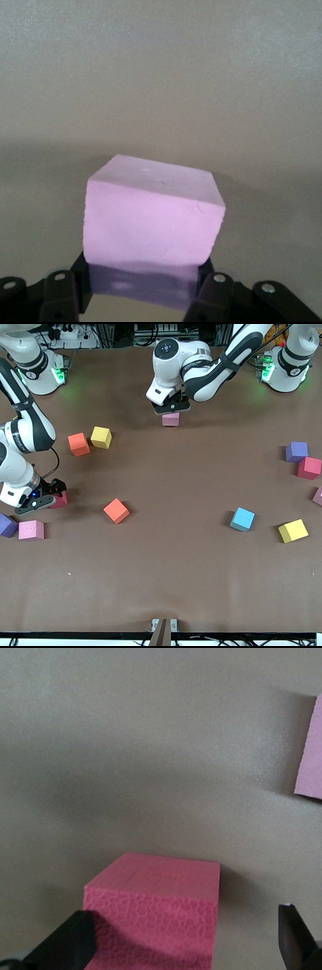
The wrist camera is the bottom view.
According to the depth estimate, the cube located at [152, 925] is 13.6 cm from the camera.
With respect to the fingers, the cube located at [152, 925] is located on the left.
